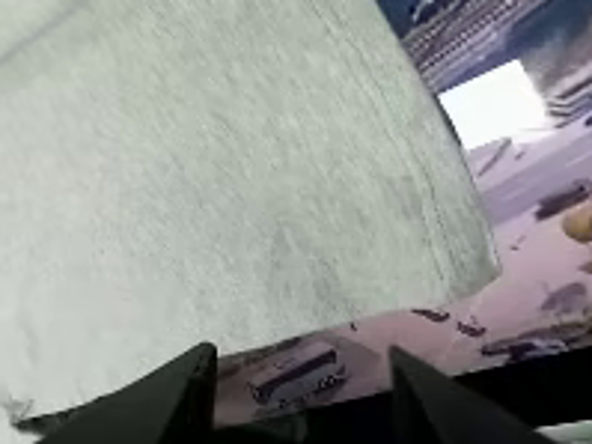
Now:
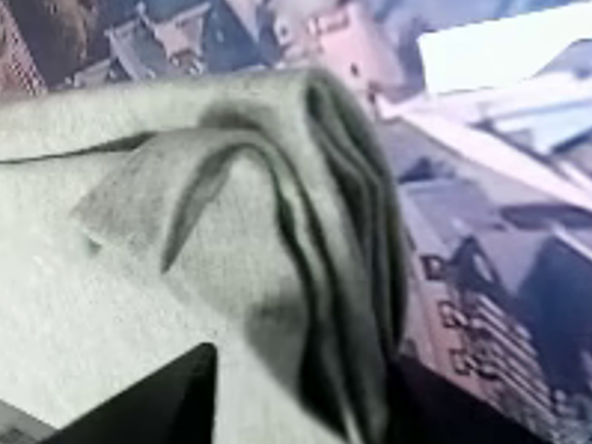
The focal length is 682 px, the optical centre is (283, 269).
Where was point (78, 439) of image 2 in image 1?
on the gripper
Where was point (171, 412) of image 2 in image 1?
on the gripper
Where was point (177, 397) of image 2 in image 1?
on the gripper
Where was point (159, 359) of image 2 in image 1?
[167, 67]
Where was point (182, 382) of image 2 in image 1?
on the gripper
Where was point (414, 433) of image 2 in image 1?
on the gripper
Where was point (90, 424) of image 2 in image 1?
on the gripper
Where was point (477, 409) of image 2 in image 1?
on the gripper
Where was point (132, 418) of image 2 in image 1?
on the gripper
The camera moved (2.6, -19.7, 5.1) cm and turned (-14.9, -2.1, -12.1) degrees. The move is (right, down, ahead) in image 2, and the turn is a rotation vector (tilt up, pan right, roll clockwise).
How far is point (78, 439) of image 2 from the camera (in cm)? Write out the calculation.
Match in image 1: it moves with the camera, so can't triangulate
Depth: about 11.1 cm
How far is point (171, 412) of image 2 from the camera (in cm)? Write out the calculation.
Match in image 1: it moves with the camera, so can't triangulate
Depth: about 12.4 cm
